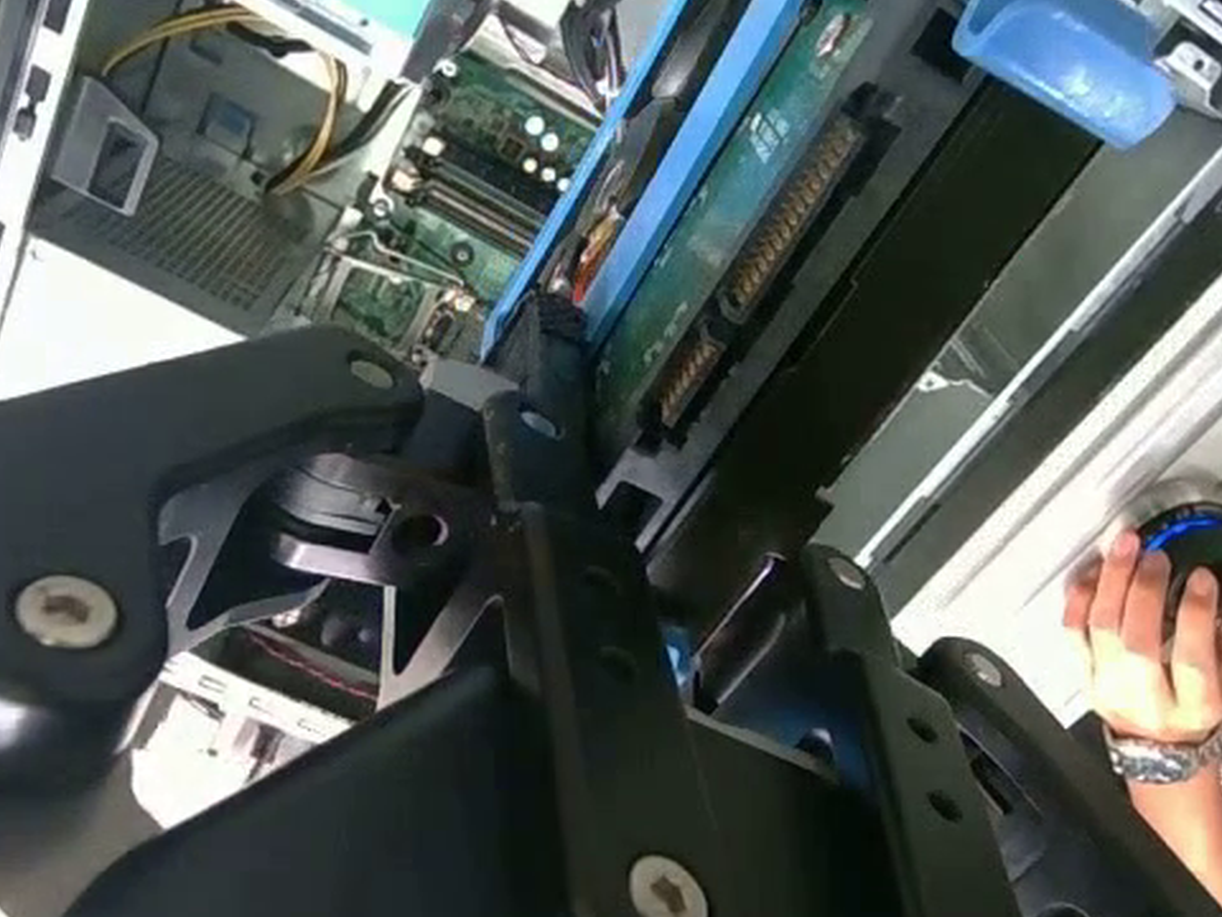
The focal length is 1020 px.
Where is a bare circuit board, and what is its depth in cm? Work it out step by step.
Position in the image: (793, 143)
Edge pixels: (605, 446), (869, 22)
Size in pixels = √((869 − 605)² + (446 − 22)²) = 499 px
Actual size ≈ 5.9 cm
Depth = focal length × actual size ÷ size in pixels = 1020 × 5.9 ÷ 499 = 12.1 cm
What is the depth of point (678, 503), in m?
0.130
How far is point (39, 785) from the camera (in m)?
0.064
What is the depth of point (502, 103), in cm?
44.5
